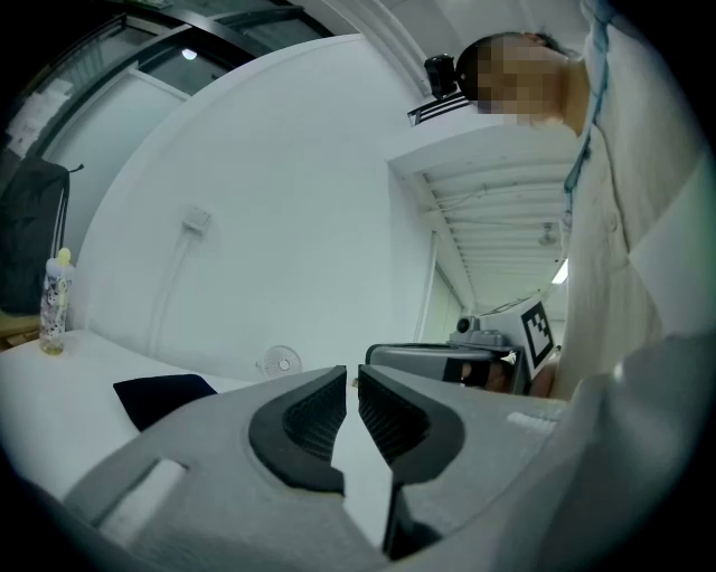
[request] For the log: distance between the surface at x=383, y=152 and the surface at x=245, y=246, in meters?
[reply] 1.463 meters
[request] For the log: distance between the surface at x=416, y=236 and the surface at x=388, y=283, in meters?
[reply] 0.787 meters
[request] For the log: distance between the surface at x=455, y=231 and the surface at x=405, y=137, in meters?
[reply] 1.659 meters
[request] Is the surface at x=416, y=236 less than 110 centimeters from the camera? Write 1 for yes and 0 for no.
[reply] 0
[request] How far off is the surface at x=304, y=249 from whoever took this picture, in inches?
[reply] 31.7 inches
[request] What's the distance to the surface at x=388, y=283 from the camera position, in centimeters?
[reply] 135.0 centimeters
